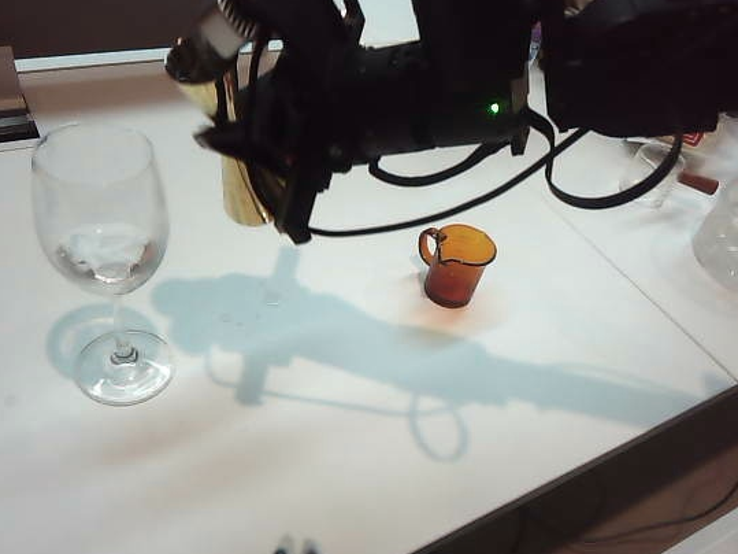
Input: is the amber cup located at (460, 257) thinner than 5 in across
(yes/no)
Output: yes
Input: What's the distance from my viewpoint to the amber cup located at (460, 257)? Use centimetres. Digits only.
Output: 57.6
